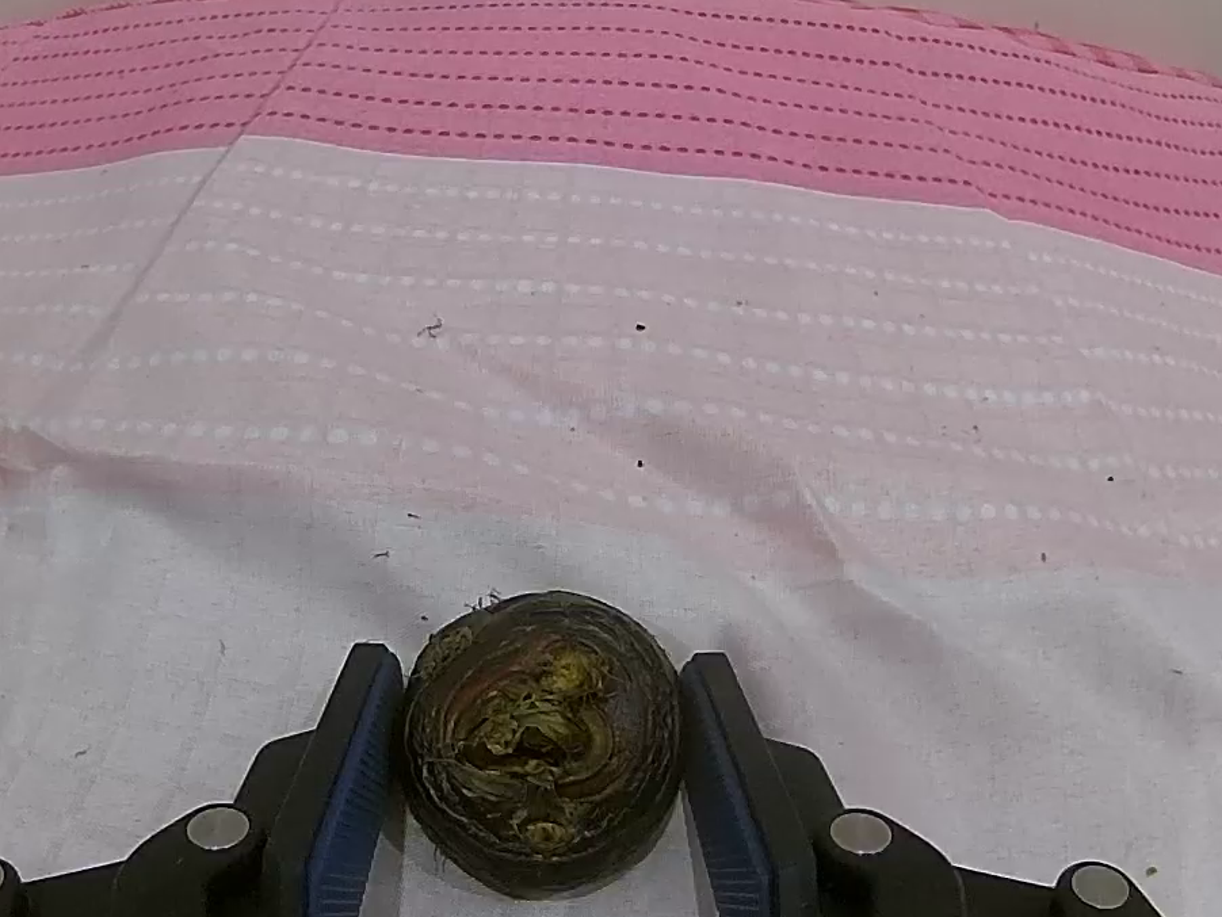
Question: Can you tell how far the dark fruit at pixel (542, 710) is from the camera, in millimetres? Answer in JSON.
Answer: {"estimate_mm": 98}

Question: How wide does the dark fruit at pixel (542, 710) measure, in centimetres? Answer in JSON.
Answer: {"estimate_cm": 3.6}

